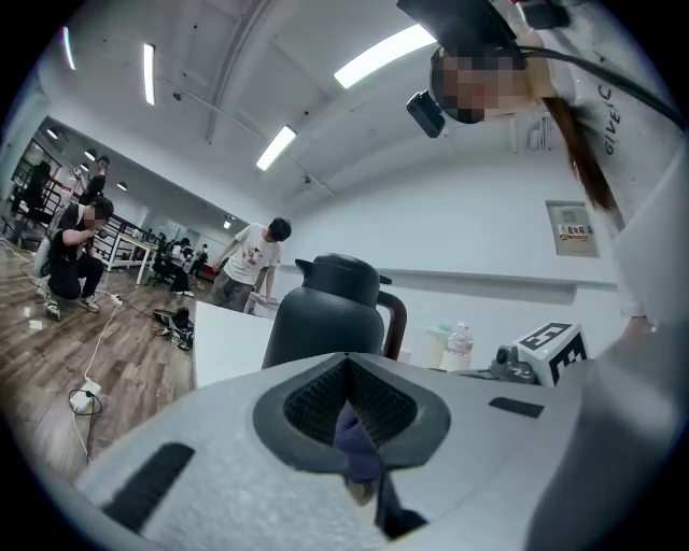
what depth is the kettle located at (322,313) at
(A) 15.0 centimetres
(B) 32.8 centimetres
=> A
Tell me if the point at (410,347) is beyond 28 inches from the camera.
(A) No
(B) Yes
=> B
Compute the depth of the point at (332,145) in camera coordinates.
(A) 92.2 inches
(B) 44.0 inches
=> A
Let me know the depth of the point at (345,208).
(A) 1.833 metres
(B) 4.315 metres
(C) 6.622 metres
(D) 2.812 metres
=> D
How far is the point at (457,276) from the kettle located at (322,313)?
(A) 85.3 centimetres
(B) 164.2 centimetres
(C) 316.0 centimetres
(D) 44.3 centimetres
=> B
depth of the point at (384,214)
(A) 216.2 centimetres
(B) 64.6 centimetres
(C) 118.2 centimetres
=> A
